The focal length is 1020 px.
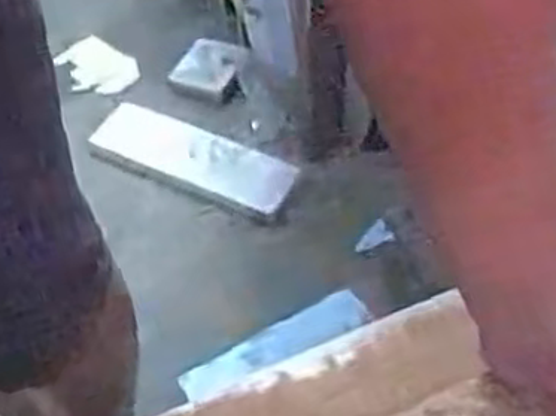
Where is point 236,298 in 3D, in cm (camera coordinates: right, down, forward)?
(-4.3, 9.5, 107.5)

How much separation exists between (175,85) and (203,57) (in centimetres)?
5.4

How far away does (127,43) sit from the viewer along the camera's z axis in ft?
4.444

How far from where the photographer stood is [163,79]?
4.159 ft

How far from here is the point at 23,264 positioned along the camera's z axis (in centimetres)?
51.0

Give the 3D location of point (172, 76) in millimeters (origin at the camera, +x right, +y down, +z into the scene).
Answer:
(-131, -163, 1263)

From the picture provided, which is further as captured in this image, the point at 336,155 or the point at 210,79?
the point at 210,79

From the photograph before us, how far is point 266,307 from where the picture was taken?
106.4cm

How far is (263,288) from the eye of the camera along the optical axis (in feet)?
3.534

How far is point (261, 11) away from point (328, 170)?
0.606ft

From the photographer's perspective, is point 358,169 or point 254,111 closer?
point 358,169

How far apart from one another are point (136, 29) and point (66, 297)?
872 millimetres

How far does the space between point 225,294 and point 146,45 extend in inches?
15.91

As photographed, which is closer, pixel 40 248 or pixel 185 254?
pixel 40 248

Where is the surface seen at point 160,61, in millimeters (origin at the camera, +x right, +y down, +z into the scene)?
(-149, -185, 1290)

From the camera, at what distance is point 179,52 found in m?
1.266

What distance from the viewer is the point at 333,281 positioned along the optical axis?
1.064m

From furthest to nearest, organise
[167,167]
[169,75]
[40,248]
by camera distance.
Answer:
[169,75]
[167,167]
[40,248]

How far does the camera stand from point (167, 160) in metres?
1.149

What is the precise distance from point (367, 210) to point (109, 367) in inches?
19.17

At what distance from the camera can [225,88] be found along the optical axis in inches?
47.77

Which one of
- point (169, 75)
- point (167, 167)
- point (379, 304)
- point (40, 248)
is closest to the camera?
point (40, 248)

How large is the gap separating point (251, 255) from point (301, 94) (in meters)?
0.180
